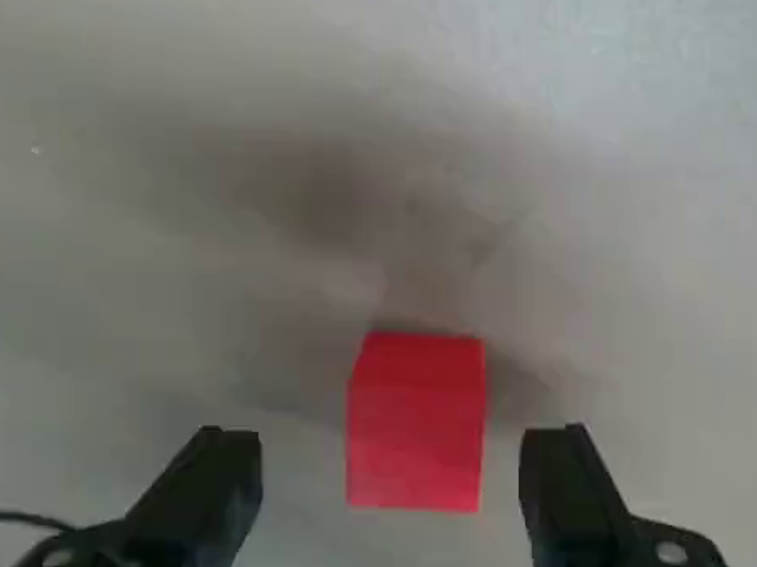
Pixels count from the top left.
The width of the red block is 3.5 cm.
